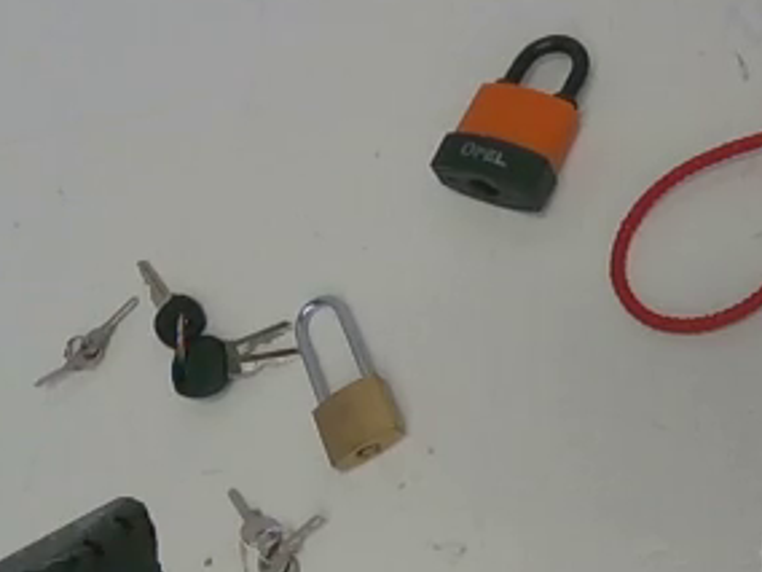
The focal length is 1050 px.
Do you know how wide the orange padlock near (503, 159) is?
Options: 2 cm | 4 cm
4 cm
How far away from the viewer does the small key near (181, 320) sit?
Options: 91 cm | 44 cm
44 cm
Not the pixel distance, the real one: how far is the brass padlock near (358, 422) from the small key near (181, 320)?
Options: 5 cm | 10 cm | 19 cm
10 cm
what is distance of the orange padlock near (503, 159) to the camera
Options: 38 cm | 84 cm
38 cm
